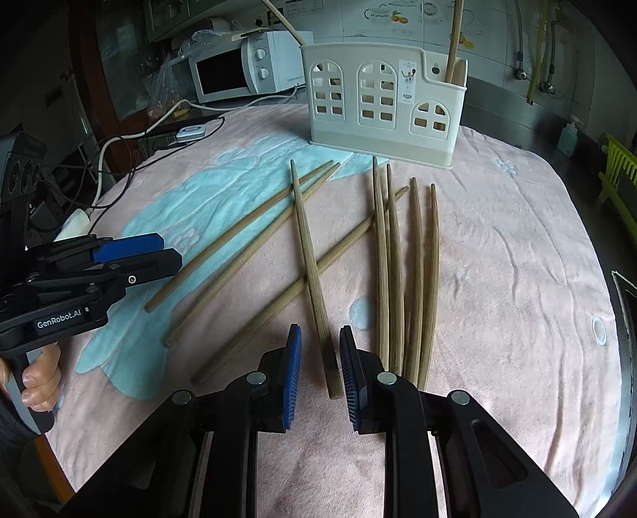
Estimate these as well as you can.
How far does the camera sit from point x=304, y=274, in m? Use a full sentence.
=> Point x=304, y=274 has a depth from the camera of 0.165 metres.
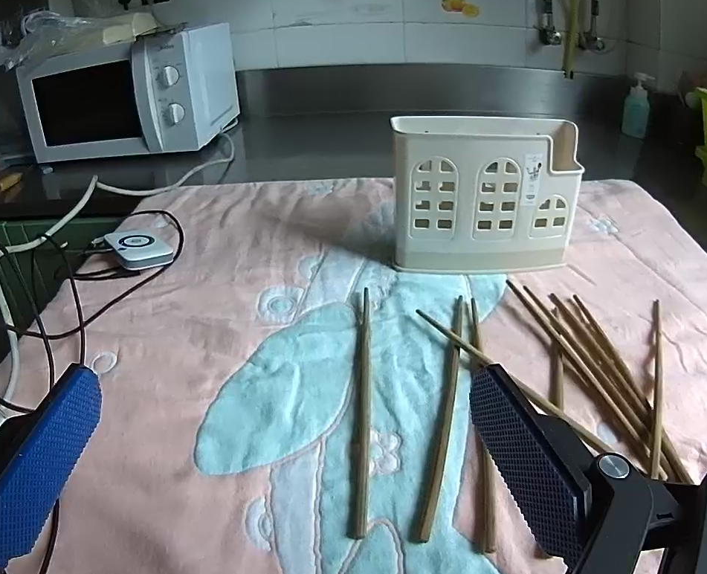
How far does the camera sit from point x=87, y=176, in m? Use a full sentence.
=> Point x=87, y=176 has a depth from the camera of 0.788 metres.
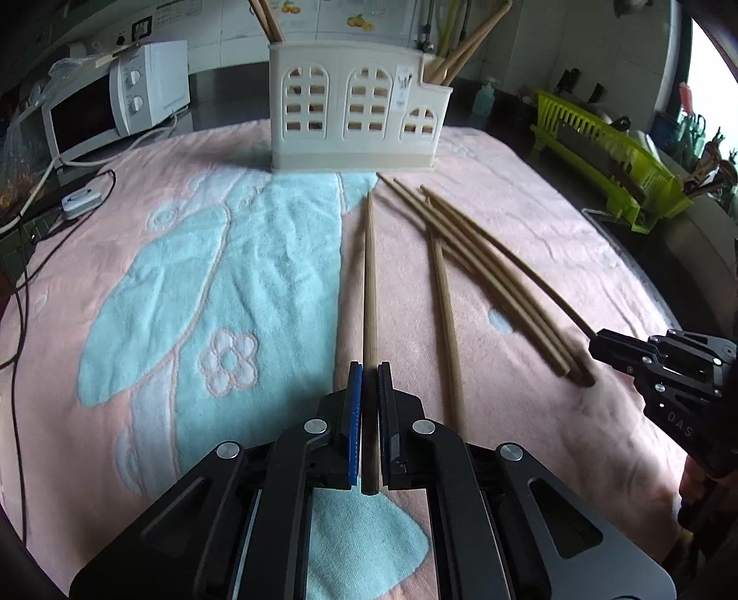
How far does the camera sit from point x=279, y=80, in m? Use a full sentence.
=> Point x=279, y=80 has a depth from the camera of 0.197 metres.
